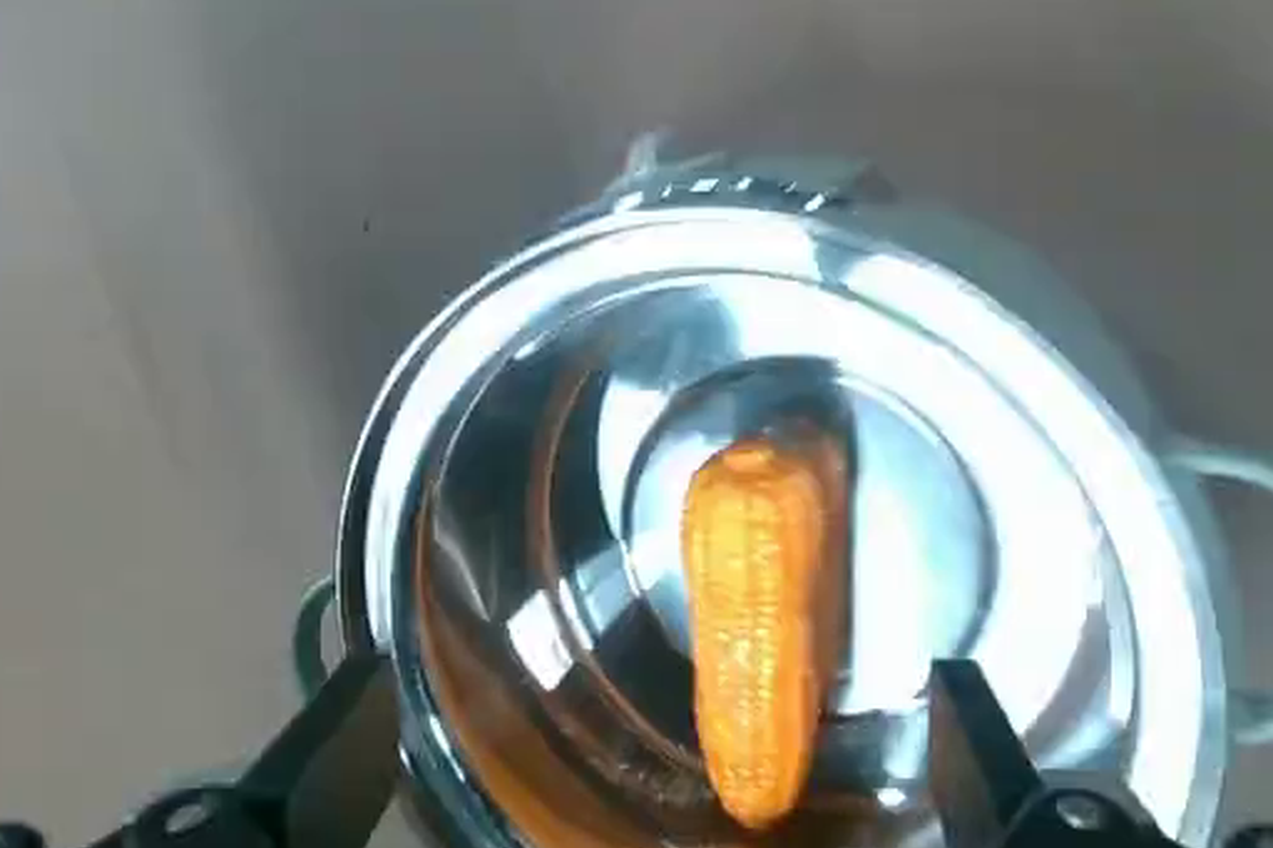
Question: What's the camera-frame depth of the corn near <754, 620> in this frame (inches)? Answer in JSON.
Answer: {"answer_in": 11.6}

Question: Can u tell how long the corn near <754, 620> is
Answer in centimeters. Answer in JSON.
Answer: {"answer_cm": 12.9}

